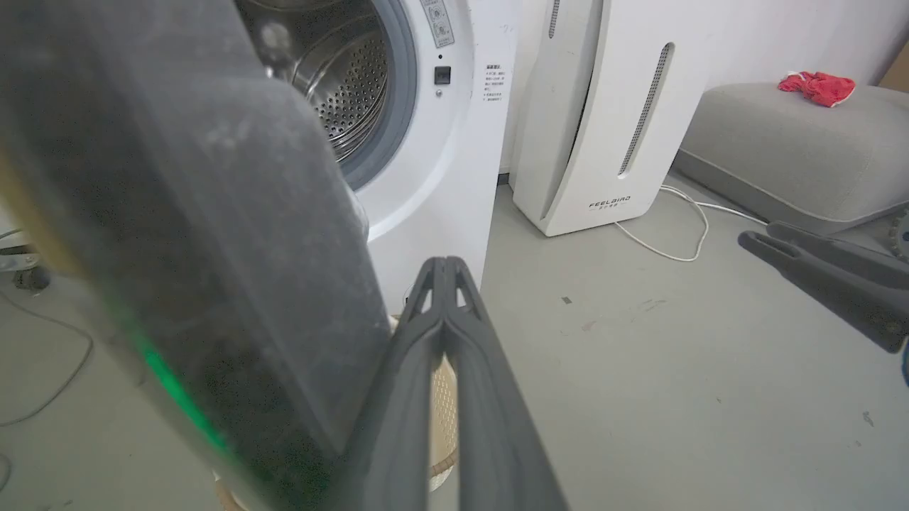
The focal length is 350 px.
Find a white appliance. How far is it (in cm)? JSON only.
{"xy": [620, 69], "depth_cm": 70.1}
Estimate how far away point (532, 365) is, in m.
0.67
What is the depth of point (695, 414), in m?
0.60
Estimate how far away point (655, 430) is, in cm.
57.4
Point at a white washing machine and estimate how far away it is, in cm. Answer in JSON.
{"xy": [395, 64], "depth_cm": 42.0}
